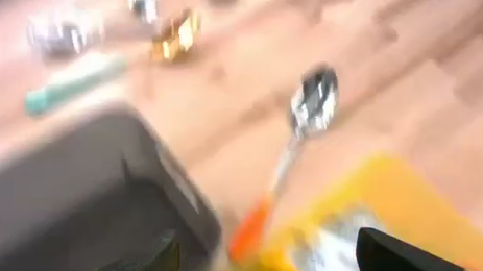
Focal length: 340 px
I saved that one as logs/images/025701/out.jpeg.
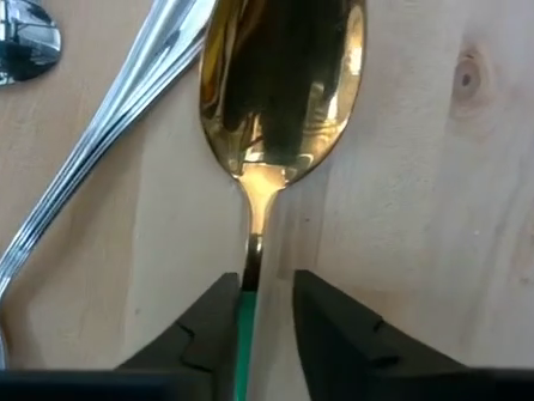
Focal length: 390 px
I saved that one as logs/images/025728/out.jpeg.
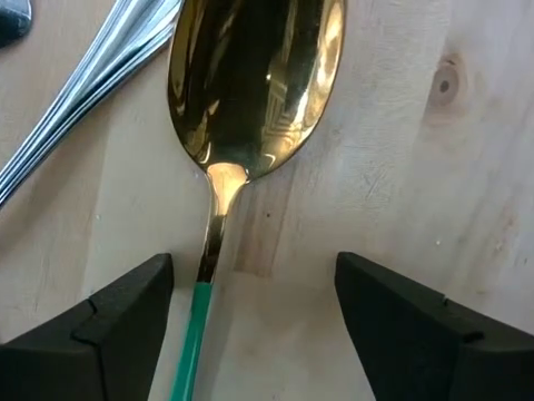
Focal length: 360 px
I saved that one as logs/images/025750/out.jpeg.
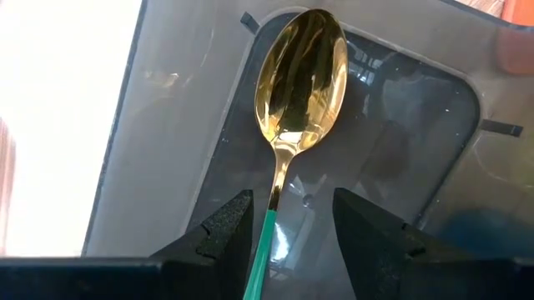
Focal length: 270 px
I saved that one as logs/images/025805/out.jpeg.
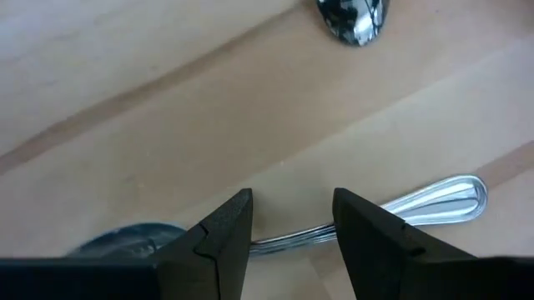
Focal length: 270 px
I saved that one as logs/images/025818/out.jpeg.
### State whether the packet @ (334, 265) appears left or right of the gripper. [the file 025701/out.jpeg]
Right, judging by the image.

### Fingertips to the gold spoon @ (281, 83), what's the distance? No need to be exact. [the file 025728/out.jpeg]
I estimate 55 mm.

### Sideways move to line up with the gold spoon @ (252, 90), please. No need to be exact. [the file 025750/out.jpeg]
Probably 2 mm left.

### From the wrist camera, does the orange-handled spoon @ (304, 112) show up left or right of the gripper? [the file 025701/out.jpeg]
Right, I think.

